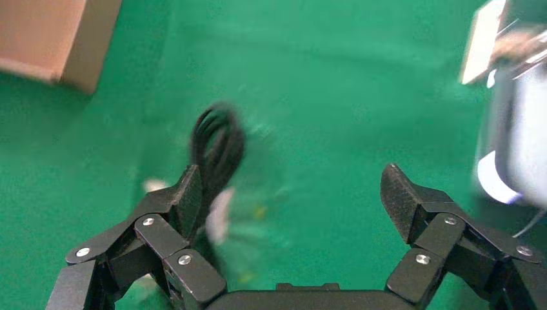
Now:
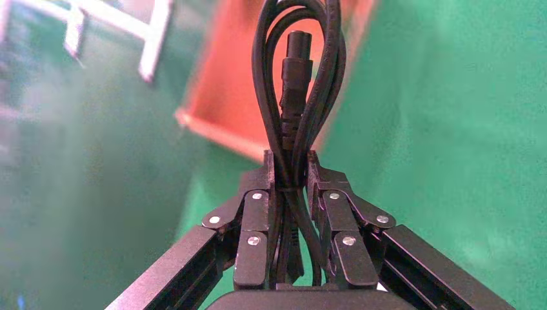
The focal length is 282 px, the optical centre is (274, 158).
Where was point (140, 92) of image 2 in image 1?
out of view
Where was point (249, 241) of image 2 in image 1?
on the gripper
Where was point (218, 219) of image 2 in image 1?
on the gripper
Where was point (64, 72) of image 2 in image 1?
out of view
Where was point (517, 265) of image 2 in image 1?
[293, 104]
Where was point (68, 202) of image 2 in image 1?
out of view
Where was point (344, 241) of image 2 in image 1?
on the gripper
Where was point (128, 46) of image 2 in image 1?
out of view
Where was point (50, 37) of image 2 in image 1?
out of view
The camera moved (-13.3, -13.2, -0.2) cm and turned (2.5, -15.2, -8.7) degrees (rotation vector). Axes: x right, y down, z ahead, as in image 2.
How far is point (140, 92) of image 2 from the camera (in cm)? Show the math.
Match in image 1: out of view, so can't triangulate
Depth ≈ 130.7 cm
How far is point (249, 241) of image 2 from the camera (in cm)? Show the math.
Match in image 1: it moves with the camera, so can't triangulate
Depth ≈ 9.3 cm
